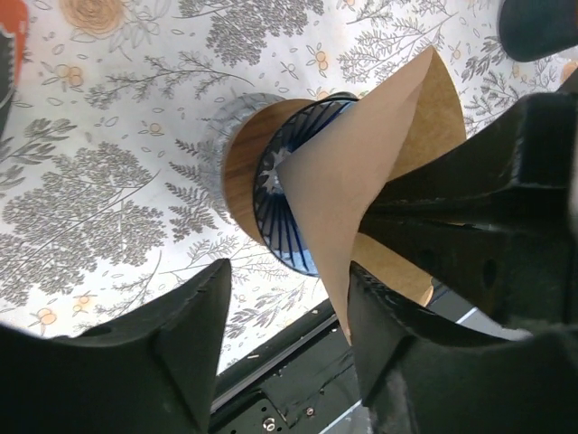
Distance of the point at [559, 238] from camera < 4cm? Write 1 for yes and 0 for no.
0
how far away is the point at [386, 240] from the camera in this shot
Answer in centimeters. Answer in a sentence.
From where the picture was taken, the point at [386, 240] is about 13.7cm away.
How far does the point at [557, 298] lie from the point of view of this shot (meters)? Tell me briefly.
From the lens, the point at [557, 298] is about 0.071m away.
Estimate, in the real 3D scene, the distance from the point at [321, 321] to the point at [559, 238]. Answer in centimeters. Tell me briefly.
The point at [321, 321] and the point at [559, 238] are 36.0cm apart.
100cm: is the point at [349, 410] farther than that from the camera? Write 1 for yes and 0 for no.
0
